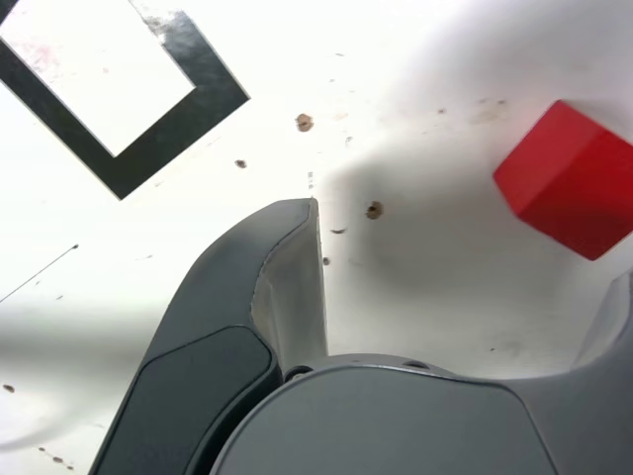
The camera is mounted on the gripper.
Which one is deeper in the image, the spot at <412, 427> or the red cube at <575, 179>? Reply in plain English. Ranking the red cube at <575, 179> and the spot at <412, 427> by depth, the farther comes out as the red cube at <575, 179>.
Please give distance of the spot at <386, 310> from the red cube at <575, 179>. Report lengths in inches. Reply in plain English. The distance of the spot at <386, 310> from the red cube at <575, 179> is about 4.9 in.
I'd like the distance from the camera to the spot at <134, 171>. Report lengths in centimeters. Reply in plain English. The spot at <134, 171> is at a depth of 20.3 cm.
